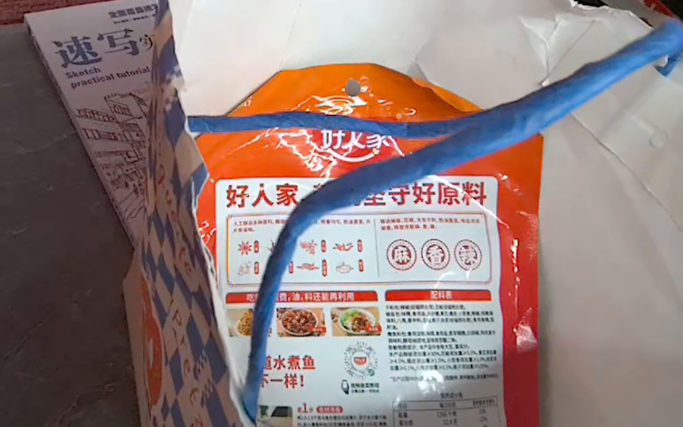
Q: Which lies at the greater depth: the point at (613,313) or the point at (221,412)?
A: Probably the point at (613,313).
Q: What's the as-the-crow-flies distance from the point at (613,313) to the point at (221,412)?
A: Looks like 22.2 centimeters.
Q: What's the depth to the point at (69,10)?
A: 52.6 centimeters.
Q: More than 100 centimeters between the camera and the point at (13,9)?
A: no
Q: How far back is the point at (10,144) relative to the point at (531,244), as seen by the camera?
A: The point at (10,144) sits 8.5 centimeters further back.
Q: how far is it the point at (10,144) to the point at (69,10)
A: Around 16.0 centimeters, point to point.
